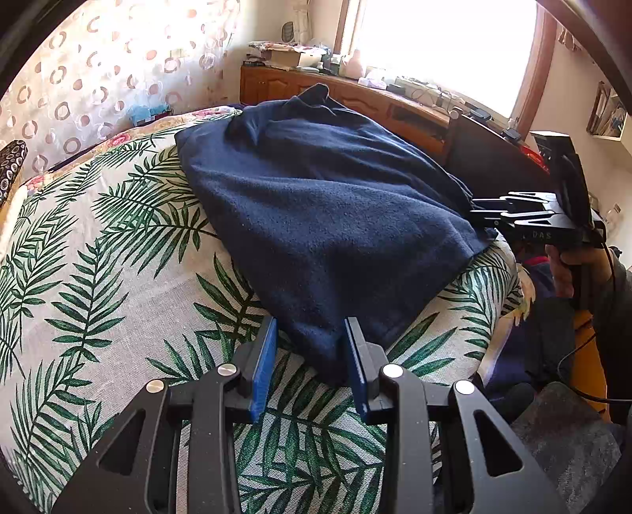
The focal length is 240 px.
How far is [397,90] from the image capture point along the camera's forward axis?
1193 mm

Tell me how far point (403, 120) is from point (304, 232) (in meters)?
1.28

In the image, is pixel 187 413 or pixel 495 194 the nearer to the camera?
pixel 187 413

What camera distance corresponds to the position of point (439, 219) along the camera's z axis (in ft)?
0.54

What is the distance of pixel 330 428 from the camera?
3.88 inches

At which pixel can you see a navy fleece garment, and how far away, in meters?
(324, 190), 0.167 meters

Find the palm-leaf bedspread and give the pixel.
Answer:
(99,277)

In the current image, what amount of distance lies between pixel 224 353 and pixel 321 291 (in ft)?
0.20

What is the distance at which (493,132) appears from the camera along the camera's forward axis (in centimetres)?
50.2

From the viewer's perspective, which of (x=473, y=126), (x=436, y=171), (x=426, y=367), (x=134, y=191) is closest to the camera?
(x=426, y=367)

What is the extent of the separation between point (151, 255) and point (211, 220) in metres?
0.05

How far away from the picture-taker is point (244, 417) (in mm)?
64

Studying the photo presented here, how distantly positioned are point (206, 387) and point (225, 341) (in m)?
0.06

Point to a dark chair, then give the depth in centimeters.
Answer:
[486, 154], 56.6 centimeters

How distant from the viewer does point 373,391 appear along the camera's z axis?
0.07 m

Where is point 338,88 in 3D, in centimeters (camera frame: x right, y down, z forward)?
(17.5, -107.4, 118.3)

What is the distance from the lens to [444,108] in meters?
1.08

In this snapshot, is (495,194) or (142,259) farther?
(495,194)

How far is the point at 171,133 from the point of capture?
280mm

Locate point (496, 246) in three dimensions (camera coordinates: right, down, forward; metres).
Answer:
(0.215, -0.022, 0.219)
